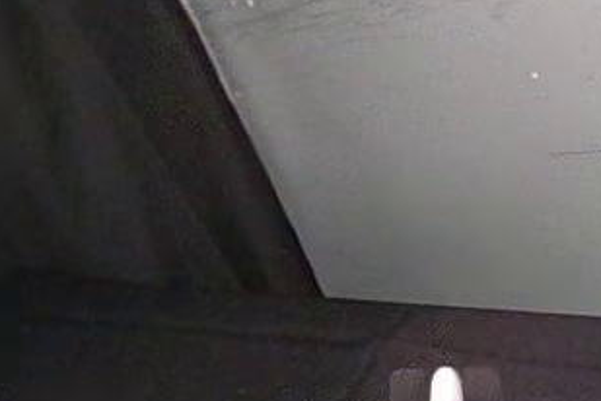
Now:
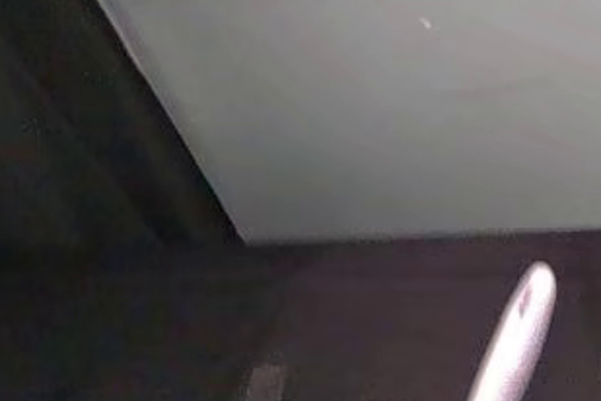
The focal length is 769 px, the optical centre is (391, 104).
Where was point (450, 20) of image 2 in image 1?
[562, 74]
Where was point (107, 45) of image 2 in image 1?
[202, 75]
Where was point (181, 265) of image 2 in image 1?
[266, 316]
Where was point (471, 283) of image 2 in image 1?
[594, 376]
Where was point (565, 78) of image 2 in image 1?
out of view
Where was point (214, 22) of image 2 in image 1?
[312, 59]
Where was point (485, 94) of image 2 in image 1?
[593, 155]
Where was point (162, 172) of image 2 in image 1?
[245, 208]
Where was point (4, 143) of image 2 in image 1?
[93, 166]
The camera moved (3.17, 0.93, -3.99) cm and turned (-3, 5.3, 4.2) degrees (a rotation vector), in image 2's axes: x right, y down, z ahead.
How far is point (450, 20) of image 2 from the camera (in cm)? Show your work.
In image 1: (562, 74)
Lens distortion: small
Without the rotation = (562, 74) rotated by (3, -5.3, -4.2) degrees = (485, 25)
Disparity in x = 485 − 450 = 35 px
Pixels from centre = 485 − 391 = 94 px
Depth = (focal length × move right − pixels from centre × move ahead) ÷ disparity = (769 × 3.17 − 94 × (-3.99)) ÷ 35 = (2437.73 − (-375.06)) ÷ 35 = 2812.79 ÷ 35 = 80.4 cm
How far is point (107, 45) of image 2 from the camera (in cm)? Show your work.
In image 1: (202, 75)
Lens distortion: small
Without the rotation = (202, 75) rotated by (3, -5.3, -4.2) degrees = (121, 50)
Disparity in x = 121 − 107 = 14 px
Pixels from centre = 121 − 391 = -270 px
Depth = (focal length × move right − pixels from centre × move ahead) ÷ disparity = (769 × 3.17 − (-270) × (-3.99)) ÷ 14 = (2437.73 − 1077.3) ÷ 14 = 1360.43 ÷ 14 = 97.2 cm
